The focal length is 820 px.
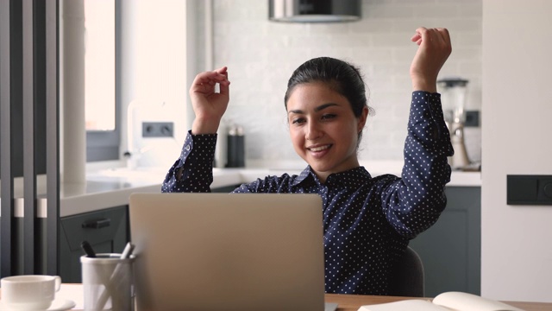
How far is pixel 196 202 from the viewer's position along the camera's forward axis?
1330 millimetres

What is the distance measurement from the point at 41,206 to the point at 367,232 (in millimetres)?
1128

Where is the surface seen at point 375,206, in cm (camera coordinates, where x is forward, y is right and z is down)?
(190, 23, 12)

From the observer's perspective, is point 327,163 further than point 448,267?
No

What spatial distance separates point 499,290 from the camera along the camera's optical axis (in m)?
2.32

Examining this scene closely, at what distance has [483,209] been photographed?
2.31 meters

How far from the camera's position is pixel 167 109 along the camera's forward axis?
445 cm

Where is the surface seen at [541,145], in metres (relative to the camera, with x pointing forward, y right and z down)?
(2.27, 0.73, -0.03)

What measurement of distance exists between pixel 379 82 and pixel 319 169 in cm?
248

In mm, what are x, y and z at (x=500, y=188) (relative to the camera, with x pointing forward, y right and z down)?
(2299, 627, 93)

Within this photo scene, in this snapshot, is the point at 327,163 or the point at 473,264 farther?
the point at 473,264

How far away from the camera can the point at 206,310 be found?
1345mm

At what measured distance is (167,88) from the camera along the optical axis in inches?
175

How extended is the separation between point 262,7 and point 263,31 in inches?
5.2

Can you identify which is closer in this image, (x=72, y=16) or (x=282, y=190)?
(x=282, y=190)

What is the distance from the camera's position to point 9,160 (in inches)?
94.8

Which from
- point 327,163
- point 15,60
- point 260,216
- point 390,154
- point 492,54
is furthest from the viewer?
point 390,154

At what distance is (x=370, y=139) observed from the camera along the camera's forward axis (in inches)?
172

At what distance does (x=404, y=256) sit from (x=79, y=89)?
6.20 ft

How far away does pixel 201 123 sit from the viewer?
201 cm

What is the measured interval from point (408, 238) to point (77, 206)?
1280 mm

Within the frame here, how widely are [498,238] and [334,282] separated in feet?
2.25

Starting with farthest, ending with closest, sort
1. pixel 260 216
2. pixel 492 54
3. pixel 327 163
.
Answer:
pixel 492 54 → pixel 327 163 → pixel 260 216
